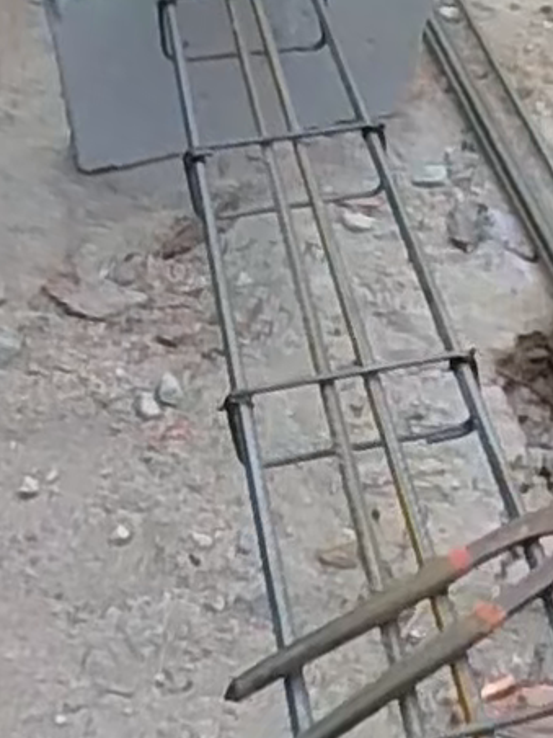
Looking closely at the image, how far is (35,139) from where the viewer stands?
1.173m

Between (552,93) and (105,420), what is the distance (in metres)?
0.592

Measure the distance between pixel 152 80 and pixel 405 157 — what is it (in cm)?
25.8

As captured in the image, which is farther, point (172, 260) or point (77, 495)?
point (172, 260)

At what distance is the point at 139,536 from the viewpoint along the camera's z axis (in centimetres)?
80.7

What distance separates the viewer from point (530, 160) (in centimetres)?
102.4

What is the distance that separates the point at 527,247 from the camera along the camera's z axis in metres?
0.963

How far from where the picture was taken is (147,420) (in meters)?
0.880

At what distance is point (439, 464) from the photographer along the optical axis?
0.823 metres

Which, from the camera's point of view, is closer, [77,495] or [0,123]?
[77,495]

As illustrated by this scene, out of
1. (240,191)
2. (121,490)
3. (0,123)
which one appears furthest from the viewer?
(0,123)

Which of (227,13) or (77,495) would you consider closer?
(77,495)

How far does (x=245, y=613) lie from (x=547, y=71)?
0.707 meters

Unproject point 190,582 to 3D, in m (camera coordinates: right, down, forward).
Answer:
(-0.057, 0.142, 0.776)

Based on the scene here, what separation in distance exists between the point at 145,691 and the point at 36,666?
0.075 meters

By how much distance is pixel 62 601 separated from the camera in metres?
0.783

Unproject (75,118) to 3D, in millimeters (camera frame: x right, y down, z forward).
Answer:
(-192, -241, 1058)

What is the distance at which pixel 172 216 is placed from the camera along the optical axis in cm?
104.7

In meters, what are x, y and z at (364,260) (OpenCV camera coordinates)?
(0.080, -0.099, 0.997)

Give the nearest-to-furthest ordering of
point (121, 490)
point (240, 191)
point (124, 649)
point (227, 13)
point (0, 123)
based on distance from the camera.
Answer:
point (124, 649), point (121, 490), point (227, 13), point (240, 191), point (0, 123)

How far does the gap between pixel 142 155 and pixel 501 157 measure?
34.4 cm

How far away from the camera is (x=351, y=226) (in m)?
1.005

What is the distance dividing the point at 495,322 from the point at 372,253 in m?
0.147
